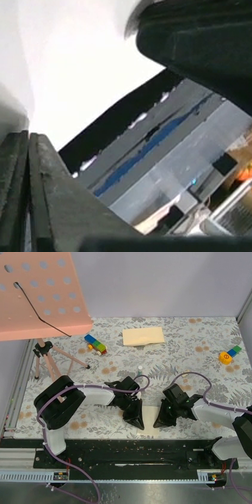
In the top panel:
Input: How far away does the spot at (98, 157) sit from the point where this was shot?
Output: It's 24.1 cm away.
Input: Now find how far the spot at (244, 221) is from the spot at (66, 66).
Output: Roughly 382.2 cm.
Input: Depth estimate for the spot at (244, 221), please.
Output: Around 381.4 cm.
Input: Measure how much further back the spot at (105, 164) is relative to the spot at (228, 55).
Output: Something like 11.6 cm.
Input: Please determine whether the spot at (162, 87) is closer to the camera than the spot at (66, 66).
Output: No
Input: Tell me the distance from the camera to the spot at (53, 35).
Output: Maybe 11.6 cm.
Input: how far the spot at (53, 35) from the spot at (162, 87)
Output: Straight line: 13.3 cm.
